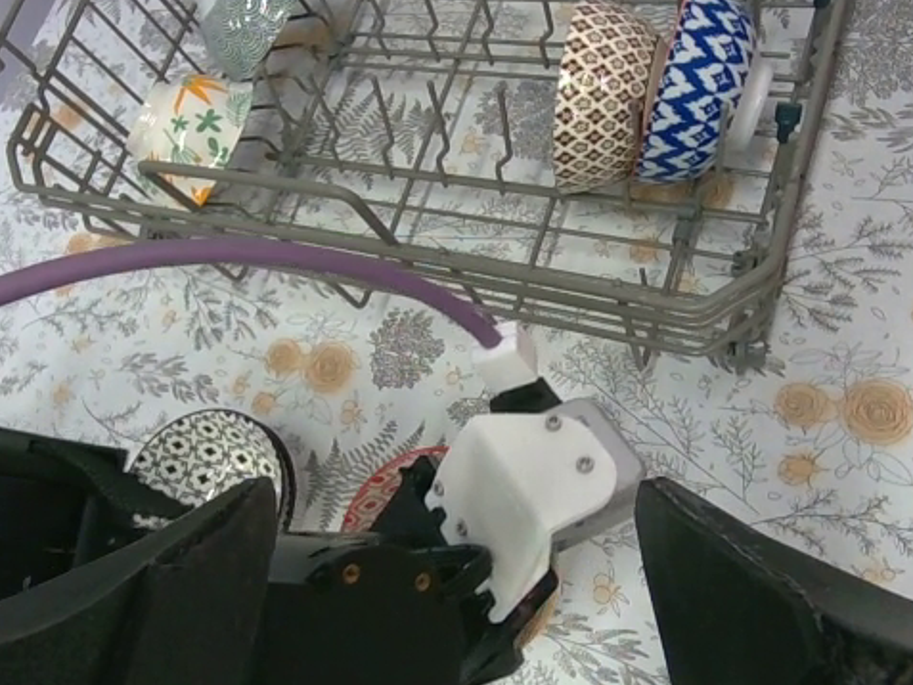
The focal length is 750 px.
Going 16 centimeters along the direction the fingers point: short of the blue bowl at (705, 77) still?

yes

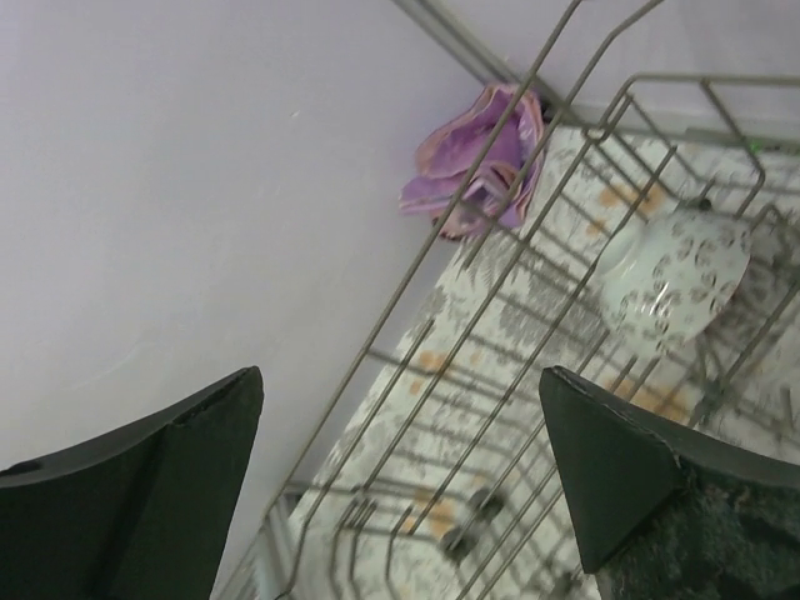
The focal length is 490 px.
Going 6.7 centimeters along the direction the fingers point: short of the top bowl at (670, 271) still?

yes

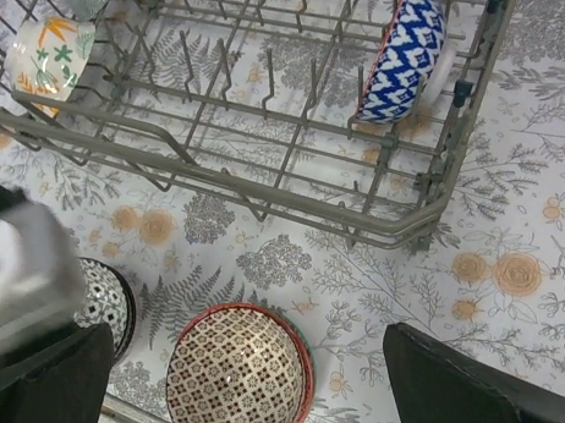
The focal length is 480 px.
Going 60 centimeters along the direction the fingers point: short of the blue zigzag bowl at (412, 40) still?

no

